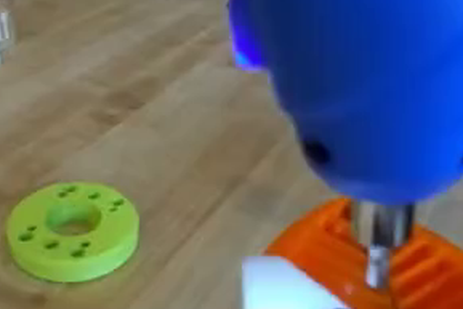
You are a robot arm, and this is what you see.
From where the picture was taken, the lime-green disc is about 42.5 cm away.
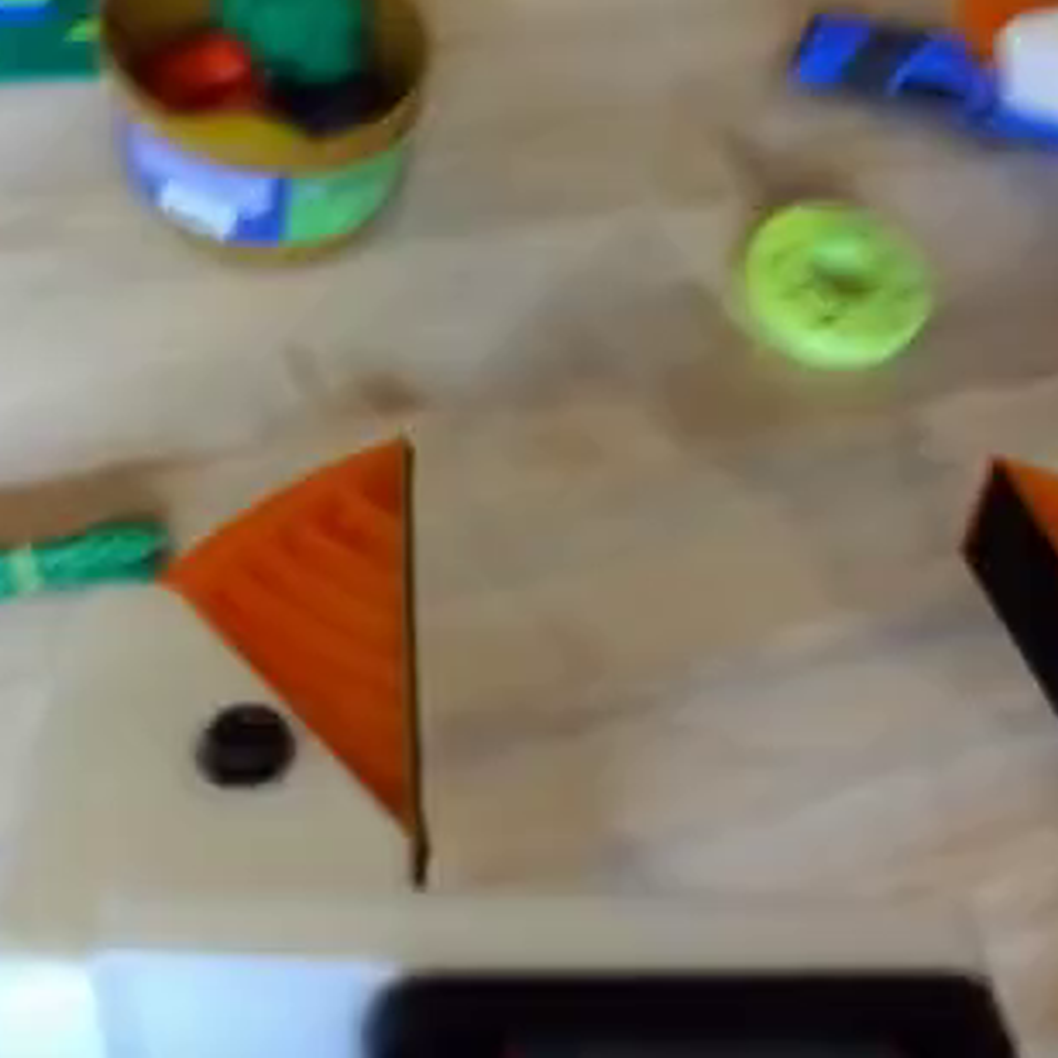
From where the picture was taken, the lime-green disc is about 61.8 cm away.
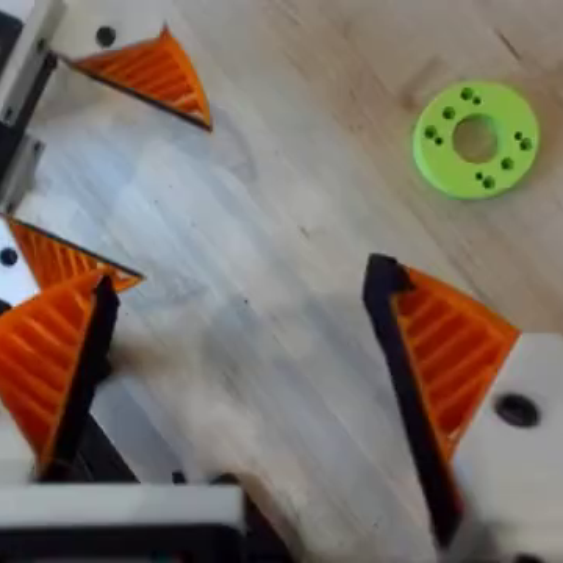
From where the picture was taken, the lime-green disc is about 43.8 cm away.
